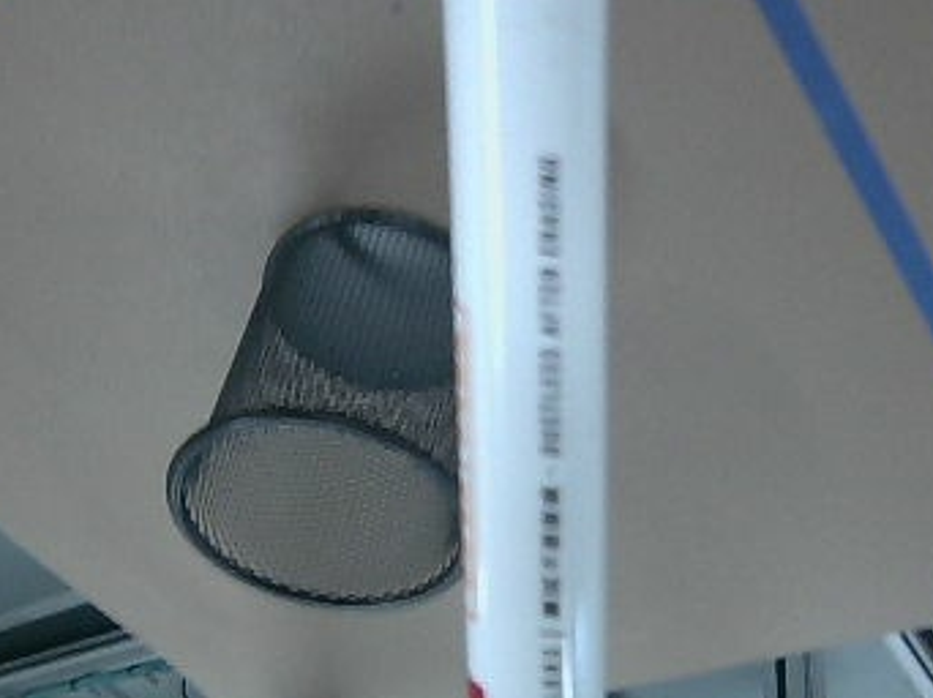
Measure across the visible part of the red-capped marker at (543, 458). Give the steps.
Physical span: about 1.4 cm
Edge pixels: (459, 458), (606, 458)
Span in the image = 606 - 459 = 147 px
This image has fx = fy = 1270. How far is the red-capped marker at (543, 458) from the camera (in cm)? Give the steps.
Depth = focal length * physical span / span in the image = 1270 * 1.4 / 147 = 12.1 cm
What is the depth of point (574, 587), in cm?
12.1
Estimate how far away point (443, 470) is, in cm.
39.7
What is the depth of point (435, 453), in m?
0.397
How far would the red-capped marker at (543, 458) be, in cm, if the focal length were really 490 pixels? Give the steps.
Depth = focal length * physical span / span in the image = 490 * 1.4 / 147 = 4.7 cm
